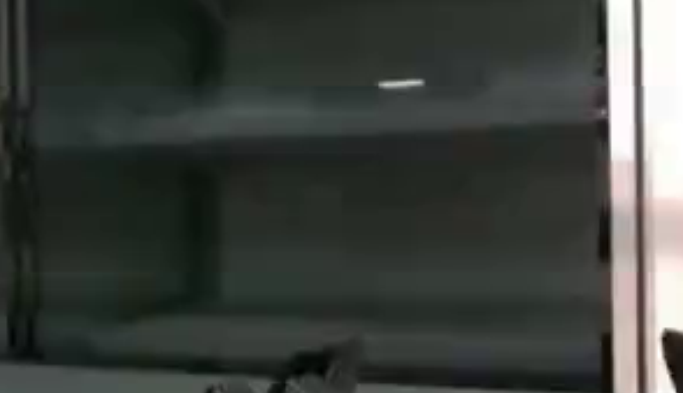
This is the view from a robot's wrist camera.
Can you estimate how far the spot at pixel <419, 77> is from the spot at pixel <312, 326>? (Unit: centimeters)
56.0
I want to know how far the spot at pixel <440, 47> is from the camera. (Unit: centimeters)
156.5
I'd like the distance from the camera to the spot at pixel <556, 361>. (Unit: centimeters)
106.8
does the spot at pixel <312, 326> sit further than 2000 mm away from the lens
no
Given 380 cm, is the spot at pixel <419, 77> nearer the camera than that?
yes
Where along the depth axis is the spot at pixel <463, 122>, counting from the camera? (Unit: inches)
45.0
